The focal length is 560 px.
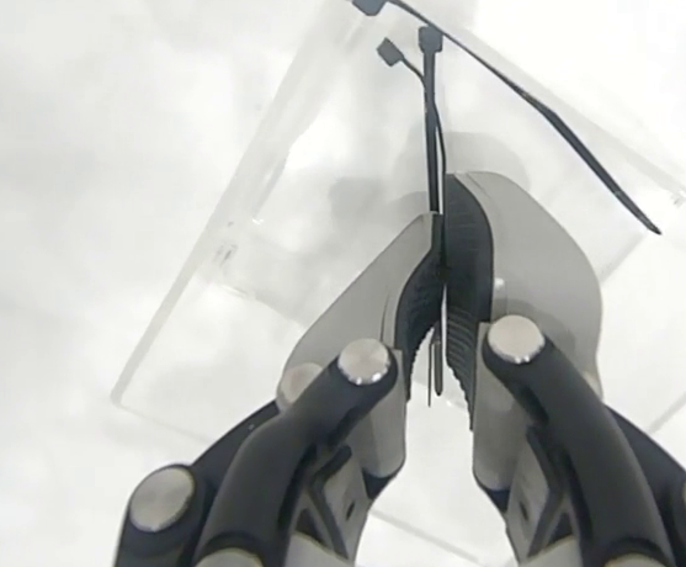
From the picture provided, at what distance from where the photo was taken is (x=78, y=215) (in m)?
0.15

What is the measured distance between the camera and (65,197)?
0.15 meters

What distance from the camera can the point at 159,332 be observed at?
6.58 inches

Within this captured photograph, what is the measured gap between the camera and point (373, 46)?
115 millimetres

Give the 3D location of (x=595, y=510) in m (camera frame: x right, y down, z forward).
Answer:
(0.031, 0.027, 0.066)

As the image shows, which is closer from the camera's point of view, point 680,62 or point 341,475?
point 341,475

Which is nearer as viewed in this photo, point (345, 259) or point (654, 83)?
point (654, 83)

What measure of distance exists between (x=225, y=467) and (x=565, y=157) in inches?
3.74

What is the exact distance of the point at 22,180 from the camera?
0.481ft

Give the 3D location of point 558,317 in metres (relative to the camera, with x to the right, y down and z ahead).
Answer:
(0.037, 0.005, 0.090)

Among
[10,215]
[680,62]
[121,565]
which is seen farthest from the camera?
[10,215]

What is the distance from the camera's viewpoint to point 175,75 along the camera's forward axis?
0.414 feet

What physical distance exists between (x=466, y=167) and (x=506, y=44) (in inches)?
1.17

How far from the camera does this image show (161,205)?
14.5 cm

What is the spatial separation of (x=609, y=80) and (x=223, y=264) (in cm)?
10.6

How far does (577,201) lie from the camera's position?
0.415 ft

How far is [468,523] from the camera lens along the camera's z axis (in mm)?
193

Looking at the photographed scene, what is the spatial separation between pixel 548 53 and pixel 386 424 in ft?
0.28

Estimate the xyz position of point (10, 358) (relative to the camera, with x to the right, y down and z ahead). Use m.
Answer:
(-0.091, 0.018, 0.179)

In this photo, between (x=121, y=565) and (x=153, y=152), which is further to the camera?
(x=153, y=152)

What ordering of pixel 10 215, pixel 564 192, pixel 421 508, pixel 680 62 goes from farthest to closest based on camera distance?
pixel 421 508, pixel 10 215, pixel 564 192, pixel 680 62

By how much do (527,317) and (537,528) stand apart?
0.03 m

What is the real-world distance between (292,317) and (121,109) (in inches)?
2.63
